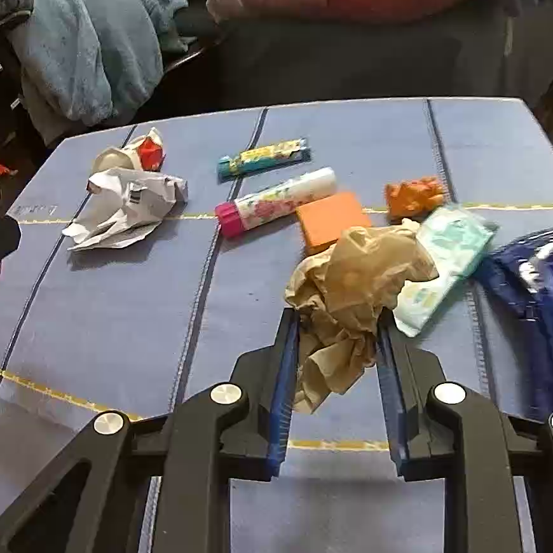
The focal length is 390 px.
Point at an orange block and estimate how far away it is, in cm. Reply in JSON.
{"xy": [328, 218], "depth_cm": 22.3}
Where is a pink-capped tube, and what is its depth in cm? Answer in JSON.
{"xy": [278, 203], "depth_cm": 26.4}
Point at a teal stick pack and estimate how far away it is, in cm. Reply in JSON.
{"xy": [265, 158], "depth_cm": 31.7}
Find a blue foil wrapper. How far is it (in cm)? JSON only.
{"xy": [551, 311], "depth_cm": 17.3}
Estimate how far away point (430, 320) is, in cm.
20.9
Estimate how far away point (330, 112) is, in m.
0.374
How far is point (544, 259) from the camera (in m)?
0.205
